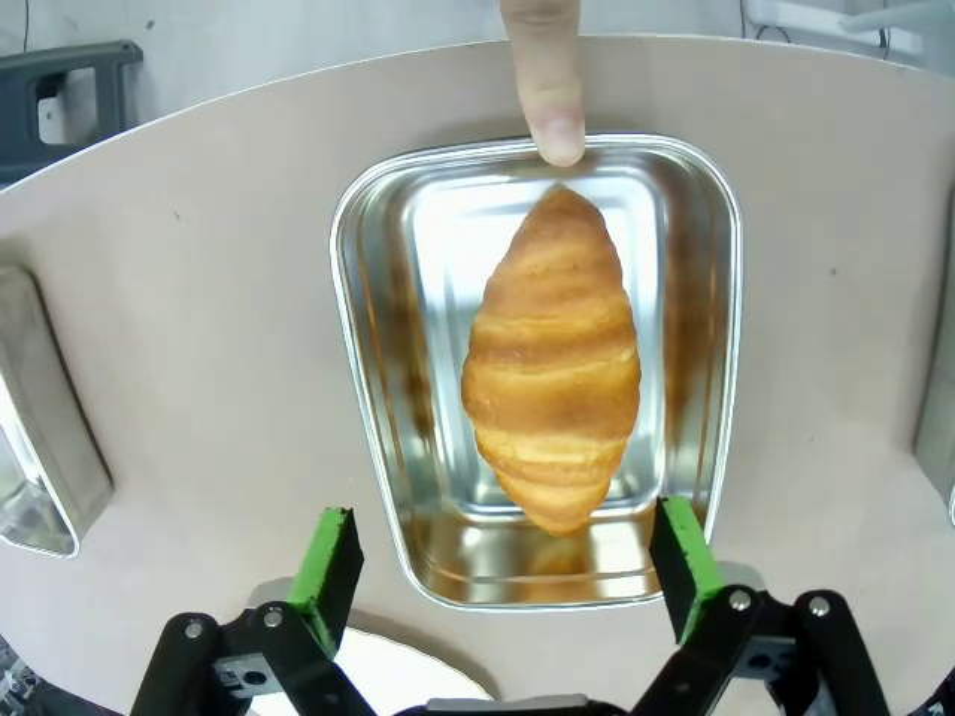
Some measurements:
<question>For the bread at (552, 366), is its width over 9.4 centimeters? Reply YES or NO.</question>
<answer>NO.</answer>
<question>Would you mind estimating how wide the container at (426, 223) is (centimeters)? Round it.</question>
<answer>It measures about 12 centimeters.</answer>
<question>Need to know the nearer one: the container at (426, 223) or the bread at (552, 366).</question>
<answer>The bread, I think.</answer>
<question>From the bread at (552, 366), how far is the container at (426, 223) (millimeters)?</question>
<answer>approx 76 millimeters</answer>
